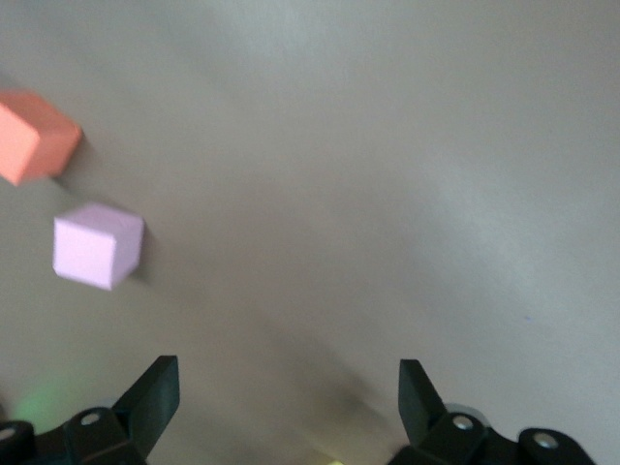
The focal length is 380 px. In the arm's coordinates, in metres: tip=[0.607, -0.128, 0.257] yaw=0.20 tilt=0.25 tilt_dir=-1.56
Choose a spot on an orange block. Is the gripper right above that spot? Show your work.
Orange block: pixel (40, 138)
Going straight down, the gripper lands at: (314, 214)
Offset right in the image ~ -0.248 m
Offset up in the image ~ 0.092 m
Image right, in the arm's axes = (cos(yaw), sin(yaw)) = (cos(0.20), sin(0.20)) = (0.980, 0.199)
Image up, in the arm's axes = (-sin(yaw), cos(yaw)) = (-0.199, 0.980)
Move = offset right * image right + offset up * image up = -0.248 * (0.980, 0.199) + 0.092 * (-0.199, 0.980) = (-0.261, 0.041) m
Target = tip + move = (0.607, -0.128) + (-0.261, 0.041) = (0.346, -0.087) m
Length of the move = sqrt((-0.261)**2 + 0.041**2) = 0.264 m
Lined up (within 0.02 m)? 0.264 >= 0.02, so no
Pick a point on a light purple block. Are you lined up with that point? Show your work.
Light purple block: pixel (98, 237)
Going straight down, the gripper lands at: (314, 214)
Offset right in the image ~ -0.212 m
Offset up in the image ~ -0.005 m
Image right, in the arm's axes = (cos(yaw), sin(yaw)) = (cos(0.20), sin(0.20)) = (0.980, 0.199)
Image up, in the arm's axes = (-sin(yaw), cos(yaw)) = (-0.199, 0.980)
Move = offset right * image right + offset up * image up = -0.212 * (0.980, 0.199) + (-0.005) * (-0.199, 0.980) = (-0.207, -0.047) m
Target = tip + move = (0.607, -0.128) + (-0.207, -0.047) = (0.400, -0.175) m
Length of the move = sqrt((-0.207)**2 + (-0.047)**2) = 0.212 m
Lined up (within 0.02 m)? 0.212 >= 0.02, so no
